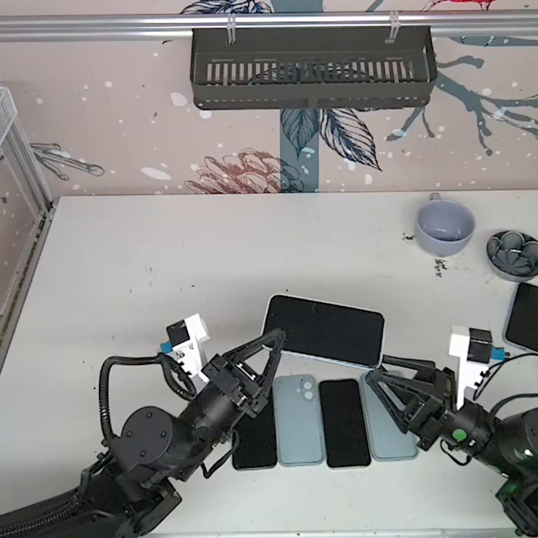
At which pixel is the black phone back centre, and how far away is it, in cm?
(346, 440), 88.4 cm
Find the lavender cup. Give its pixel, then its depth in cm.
(444, 227), 114.6 cm
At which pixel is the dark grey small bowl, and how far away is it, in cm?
(514, 255), 111.7 cm
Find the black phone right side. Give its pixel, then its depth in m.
(530, 324), 1.017 m
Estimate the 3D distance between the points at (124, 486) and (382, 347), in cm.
33.4
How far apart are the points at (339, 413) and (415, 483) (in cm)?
15.4
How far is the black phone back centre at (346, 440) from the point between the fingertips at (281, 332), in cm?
30.2
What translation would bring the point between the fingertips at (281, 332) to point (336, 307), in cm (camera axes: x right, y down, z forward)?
7.0, -3.0, 1.1
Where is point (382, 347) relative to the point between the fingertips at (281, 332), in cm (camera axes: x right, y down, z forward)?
12.3, 1.5, -2.0
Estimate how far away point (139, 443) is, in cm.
56.3
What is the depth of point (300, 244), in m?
1.171
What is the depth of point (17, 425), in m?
0.913
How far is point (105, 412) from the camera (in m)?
0.564
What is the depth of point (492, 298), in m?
1.078
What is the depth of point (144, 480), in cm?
58.6
